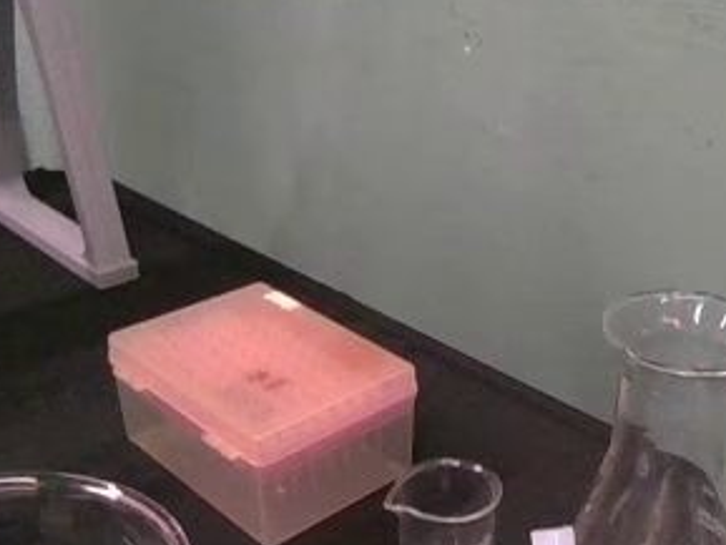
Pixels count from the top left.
> Estimate the camera's range to pixel (473, 264).
The distance between the lens and pixel (473, 264) is 92.8 centimeters.
> Is pixel (644, 109) less than 30 centimeters out from the lens?
Nope.
> quick q: pixel (594, 375) under 100 centimeters from the cam?
Yep.
> Compute the norm of the vector from pixel (380, 491) to pixel (465, 521).
The estimated distance from pixel (465, 521) to pixel (380, 491) is 10.1 centimeters.
> Next, the distance between pixel (644, 109) and pixel (335, 370).
The actual distance between pixel (644, 109) and pixel (335, 370) is close to 40.2 centimeters.
> How far away from the viewer does pixel (465, 521) sit?
Pixel (465, 521) has a depth from the camera of 34.5 centimeters.
> Estimate the camera's range to pixel (335, 370).
The range from the camera to pixel (335, 370) is 43.0 centimeters.
> please estimate depth for pixel (265, 1)
The depth of pixel (265, 1) is 105.6 centimeters.
